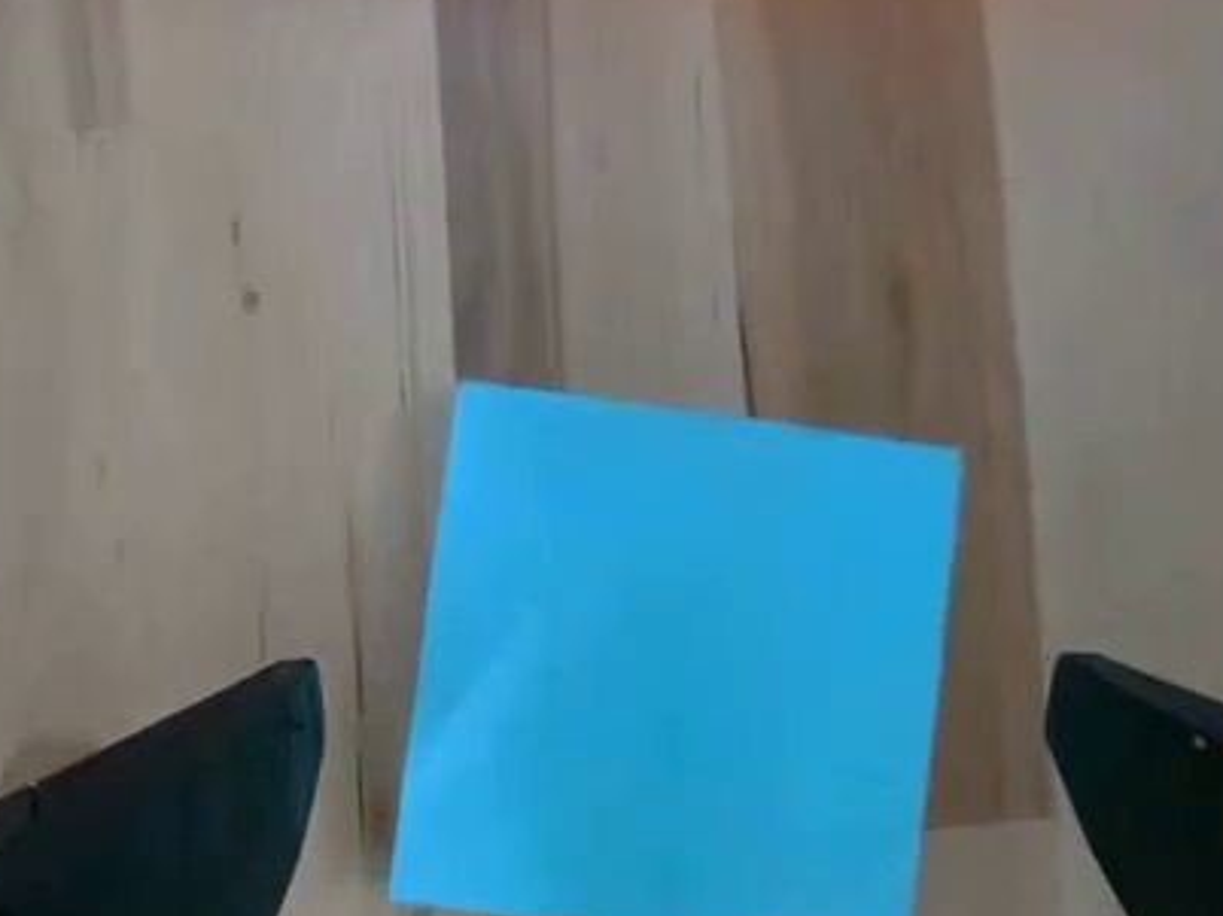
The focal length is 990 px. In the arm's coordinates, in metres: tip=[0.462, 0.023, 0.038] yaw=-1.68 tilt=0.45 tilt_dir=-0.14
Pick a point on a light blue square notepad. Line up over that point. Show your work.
Light blue square notepad: pixel (679, 695)
Going straight down, the gripper lands at: (675, 681)
Error right in the picture ~ 0.000 m
Error up in the picture ~ -0.002 m
Picture right, in the arm's axes = (cos(yaw), sin(yaw)) = (cos(-1.68), sin(-1.68)) = (-0.109, -0.994)
Picture up, in the arm's axes = (-sin(yaw), cos(yaw)) = (0.994, -0.109)
Move = error right * picture right + error up * picture up = 0.000 * (-0.109, -0.994) + (-0.002) * (0.994, -0.109) = (-0.002, 0.000) m
Target = tip + move = (0.462, 0.023) + (-0.002, 0.000) = (0.460, 0.023) m
Distance to move = sqrt((-0.002)**2 + 0.000**2) = 0.002 m
Lined up to begin with (within 0.02 m)? 0.002 < 0.02, so yes
